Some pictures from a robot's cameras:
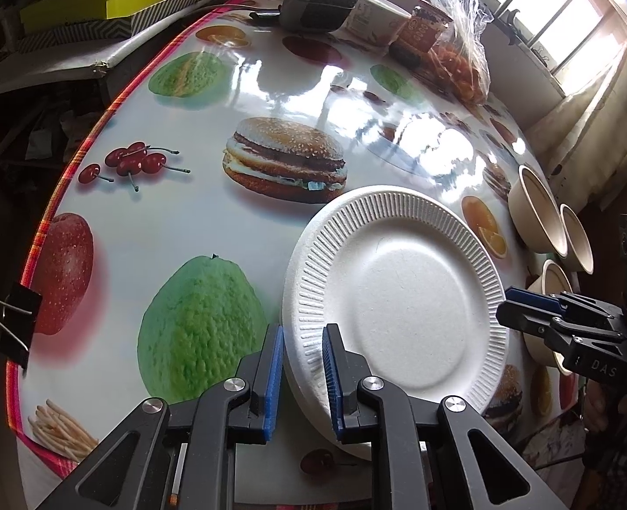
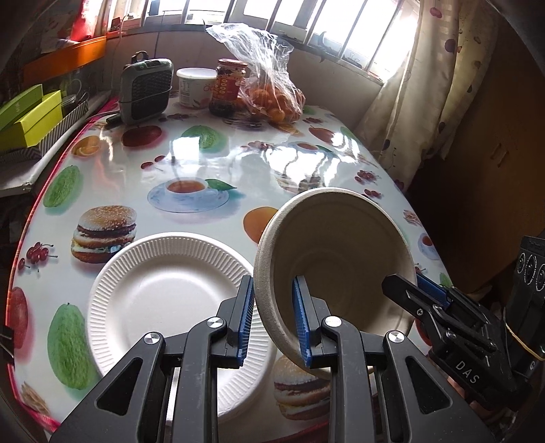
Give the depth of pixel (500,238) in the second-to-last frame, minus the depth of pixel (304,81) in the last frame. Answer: -13.7 inches.
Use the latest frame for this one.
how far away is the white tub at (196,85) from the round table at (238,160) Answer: About 9.6 inches.
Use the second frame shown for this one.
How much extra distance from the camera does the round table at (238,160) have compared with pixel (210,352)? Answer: About 10.5 inches.
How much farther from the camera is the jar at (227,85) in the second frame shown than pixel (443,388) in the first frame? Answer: 8.7 inches.
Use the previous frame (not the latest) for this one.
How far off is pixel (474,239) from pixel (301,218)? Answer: About 5.2 inches.
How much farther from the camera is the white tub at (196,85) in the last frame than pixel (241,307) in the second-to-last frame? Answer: 9.0 inches.
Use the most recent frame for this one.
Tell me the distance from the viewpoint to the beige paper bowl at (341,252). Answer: About 6.8 inches.
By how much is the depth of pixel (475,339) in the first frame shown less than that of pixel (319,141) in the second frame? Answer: 12.4 inches.
